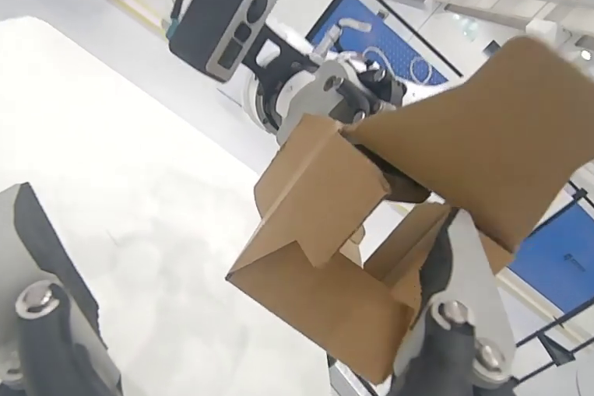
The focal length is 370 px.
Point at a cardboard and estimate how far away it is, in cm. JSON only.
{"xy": [497, 143], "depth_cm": 10.4}
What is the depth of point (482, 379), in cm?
7.6
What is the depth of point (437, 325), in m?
0.080
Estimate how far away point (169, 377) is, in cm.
31.8
